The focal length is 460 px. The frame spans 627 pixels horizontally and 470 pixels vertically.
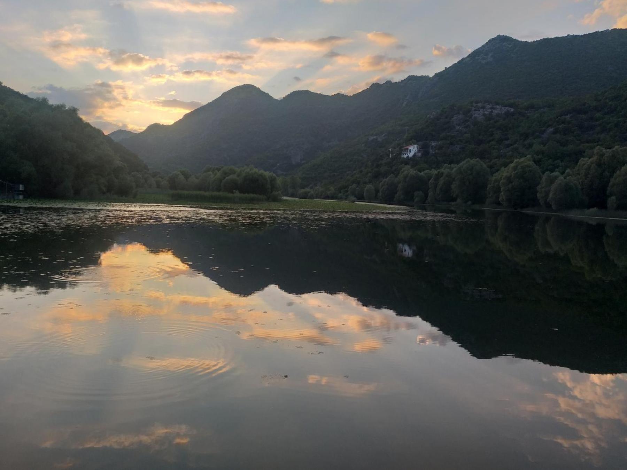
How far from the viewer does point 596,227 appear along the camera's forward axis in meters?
45.3

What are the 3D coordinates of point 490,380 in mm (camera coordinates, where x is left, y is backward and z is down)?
(-2641, -6938, 2168)

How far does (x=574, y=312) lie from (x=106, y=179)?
64465 millimetres

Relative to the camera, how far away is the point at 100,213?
36.4m

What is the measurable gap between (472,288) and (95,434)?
11.5m

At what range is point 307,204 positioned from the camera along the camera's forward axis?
75875 mm

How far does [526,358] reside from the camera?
8031 mm

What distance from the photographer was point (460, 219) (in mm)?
50156

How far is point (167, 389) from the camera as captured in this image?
19.3 ft

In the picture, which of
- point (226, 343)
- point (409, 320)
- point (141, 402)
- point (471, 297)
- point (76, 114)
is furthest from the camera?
point (76, 114)

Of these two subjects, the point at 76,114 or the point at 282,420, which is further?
the point at 76,114

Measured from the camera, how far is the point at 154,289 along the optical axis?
37.9 ft

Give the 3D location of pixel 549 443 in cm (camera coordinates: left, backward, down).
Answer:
(-265, -521, 234)

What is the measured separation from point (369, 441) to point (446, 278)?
36.1ft

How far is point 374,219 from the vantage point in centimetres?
4438

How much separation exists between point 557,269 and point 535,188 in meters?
66.6

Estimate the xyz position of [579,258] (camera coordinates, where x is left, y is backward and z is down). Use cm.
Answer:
(-1247, -2175, 112)

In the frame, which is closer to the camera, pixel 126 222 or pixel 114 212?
pixel 126 222

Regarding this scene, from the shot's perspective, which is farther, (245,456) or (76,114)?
(76,114)

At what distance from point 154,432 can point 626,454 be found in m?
5.11

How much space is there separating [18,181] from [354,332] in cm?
5637

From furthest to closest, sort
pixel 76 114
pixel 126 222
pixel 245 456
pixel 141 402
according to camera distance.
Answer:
1. pixel 76 114
2. pixel 126 222
3. pixel 141 402
4. pixel 245 456

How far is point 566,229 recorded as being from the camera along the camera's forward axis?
4066 cm
